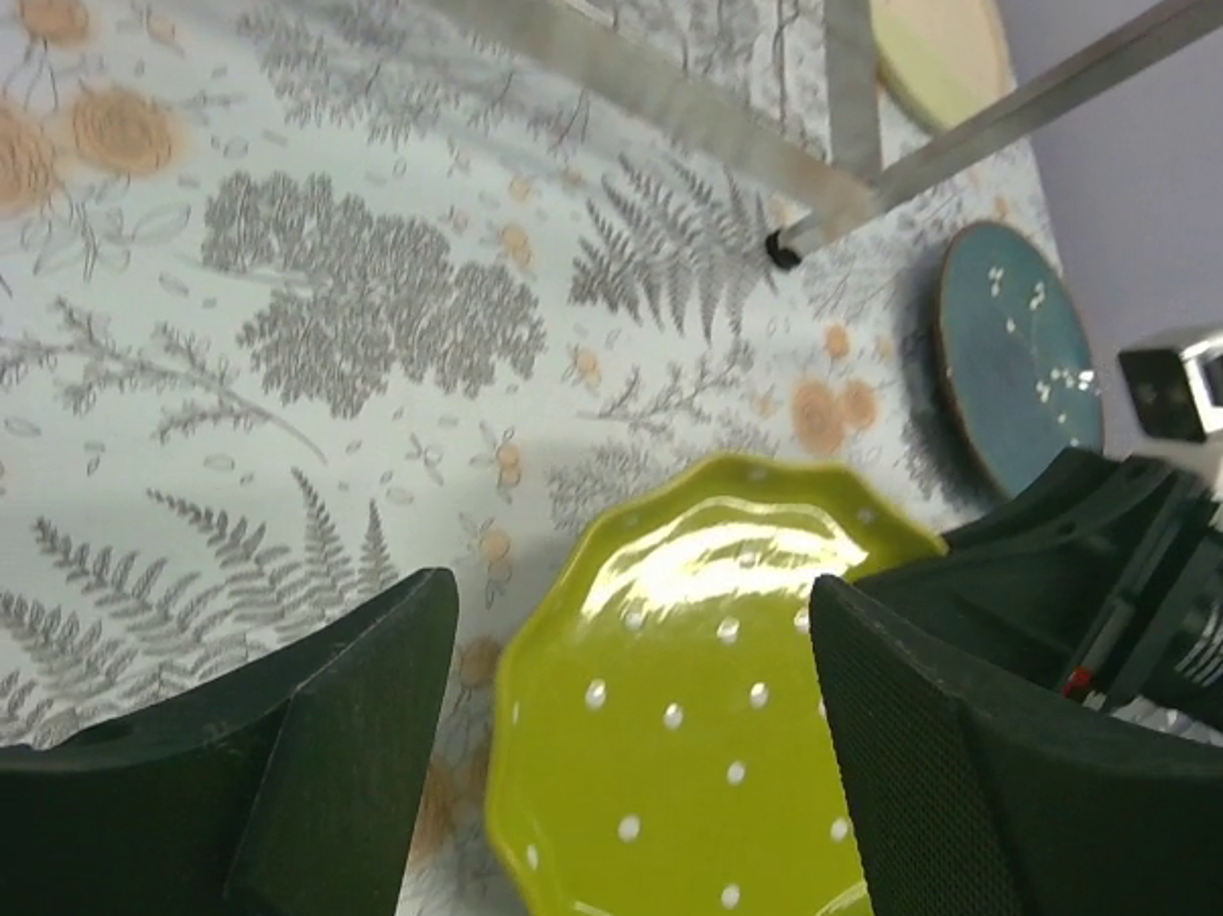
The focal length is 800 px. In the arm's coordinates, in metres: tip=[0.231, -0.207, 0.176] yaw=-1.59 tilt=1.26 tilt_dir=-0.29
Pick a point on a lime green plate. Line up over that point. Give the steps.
Lime green plate: pixel (671, 831)
Where the gripper would land: (338, 650)
Offset right in the image ≈ 0.102 m
Offset up in the image ≈ -0.059 m
Image right, in the arm's axes = (cos(yaw), sin(yaw)) = (cos(-1.59), sin(-1.59)) = (-0.019, -1.000)
Image up, in the arm's axes = (-sin(yaw), cos(yaw)) = (1.000, -0.019)
Move = offset right × image right + offset up × image up = 0.102 × (-0.019, -1.000) + (-0.059) × (1.000, -0.019) = (-0.061, -0.101) m
Goal = tip + move = (0.231, -0.207) + (-0.061, -0.101) = (0.170, -0.308) m
Length of the move = √((-0.061)² + (-0.101)²) = 0.118 m
Lined up already (within 0.02 m)? 0.118 ≥ 0.02, so no
